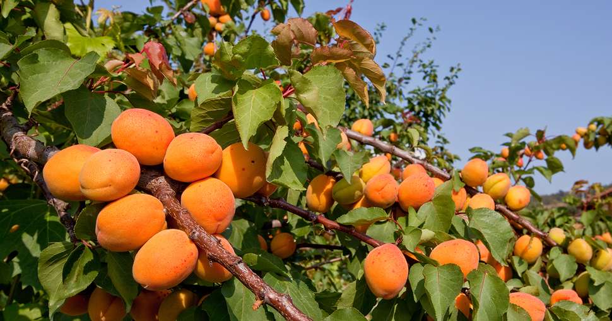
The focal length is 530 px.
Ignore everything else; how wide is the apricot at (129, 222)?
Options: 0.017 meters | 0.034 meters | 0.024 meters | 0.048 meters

0.034 meters

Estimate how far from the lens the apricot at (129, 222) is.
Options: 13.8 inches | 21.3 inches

13.8 inches

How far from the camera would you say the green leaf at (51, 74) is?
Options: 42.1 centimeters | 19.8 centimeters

42.1 centimeters

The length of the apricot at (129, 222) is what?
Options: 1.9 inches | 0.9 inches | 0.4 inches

1.9 inches

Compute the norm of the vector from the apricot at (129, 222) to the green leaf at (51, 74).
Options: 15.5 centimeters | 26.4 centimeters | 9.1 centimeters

15.5 centimeters

